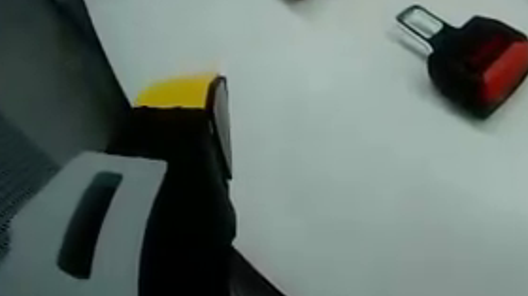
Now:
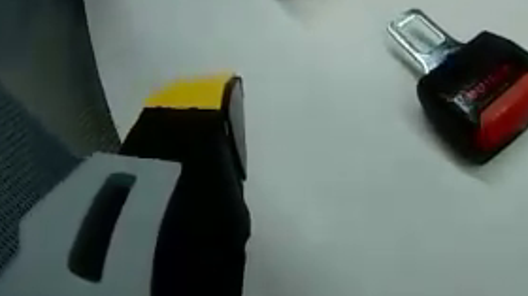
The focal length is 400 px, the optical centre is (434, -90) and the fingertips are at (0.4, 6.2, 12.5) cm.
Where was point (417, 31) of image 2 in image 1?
[420, 21]
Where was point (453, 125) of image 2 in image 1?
[459, 87]
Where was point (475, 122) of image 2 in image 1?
[479, 80]
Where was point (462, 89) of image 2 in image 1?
[466, 57]
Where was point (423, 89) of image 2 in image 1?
[432, 63]
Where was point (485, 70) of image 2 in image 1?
[482, 41]
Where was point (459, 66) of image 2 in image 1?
[460, 42]
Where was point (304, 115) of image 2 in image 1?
[328, 96]
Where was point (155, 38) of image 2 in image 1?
[171, 43]
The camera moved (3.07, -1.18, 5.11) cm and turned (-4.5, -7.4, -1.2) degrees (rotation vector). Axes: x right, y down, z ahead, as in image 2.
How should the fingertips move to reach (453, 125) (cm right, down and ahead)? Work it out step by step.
Same point in image 1: (459, 87)
Lens distortion: too large to triangulate
Depth ≈ 15.1 cm
Right of the camera ≈ 0.8 cm
Down from the camera ≈ 9.1 cm
From the fingertips = (right, down, depth) − fingertips = (0.8, 9.1, 15.1) − (0.4, 6.2, 12.5) = (0.4, 2.9, 2.6) cm
Would closing now pinch that exact spot? no
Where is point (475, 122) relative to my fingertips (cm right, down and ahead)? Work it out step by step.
Same point in image 1: (479, 80)
Lens distortion: too large to triangulate
Depth ≈ 14.4 cm
Right of the camera ≈ 1.7 cm
Down from the camera ≈ 8.5 cm
From the fingertips = (right, down, depth) − fingertips = (1.7, 8.5, 14.4) − (0.4, 6.2, 12.5) = (1.3, 2.3, 1.9) cm
Would closing now pinch that exact spot? no
